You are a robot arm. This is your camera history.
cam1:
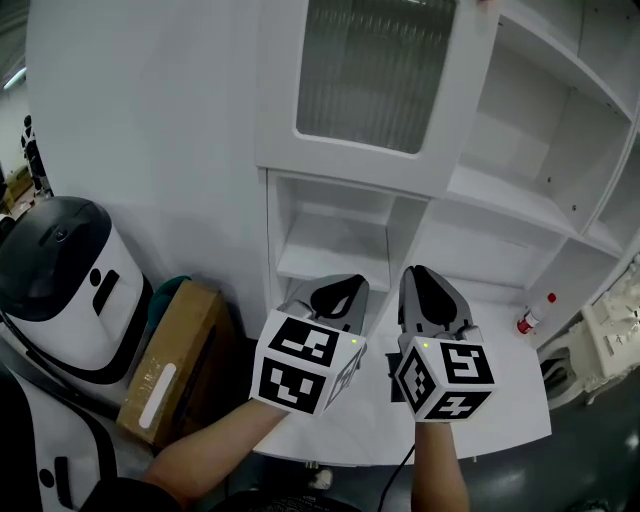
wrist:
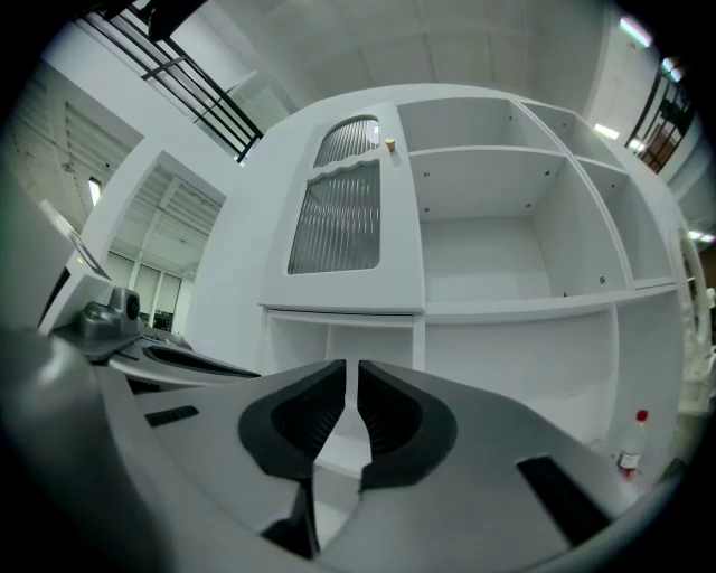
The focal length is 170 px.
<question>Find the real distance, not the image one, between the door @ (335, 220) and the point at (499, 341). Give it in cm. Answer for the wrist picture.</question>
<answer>Roughly 46.6 cm.</answer>
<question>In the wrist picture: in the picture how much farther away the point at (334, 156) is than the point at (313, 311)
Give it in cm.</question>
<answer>Roughly 9.5 cm.</answer>
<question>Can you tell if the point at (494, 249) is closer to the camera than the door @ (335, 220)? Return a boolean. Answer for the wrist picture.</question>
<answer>False</answer>
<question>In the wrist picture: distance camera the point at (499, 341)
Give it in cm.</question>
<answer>Roughly 32.6 cm.</answer>
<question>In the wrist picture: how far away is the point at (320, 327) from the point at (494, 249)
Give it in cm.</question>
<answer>Roughly 53.6 cm.</answer>
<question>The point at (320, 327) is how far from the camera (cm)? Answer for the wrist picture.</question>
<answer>Roughly 45.0 cm.</answer>
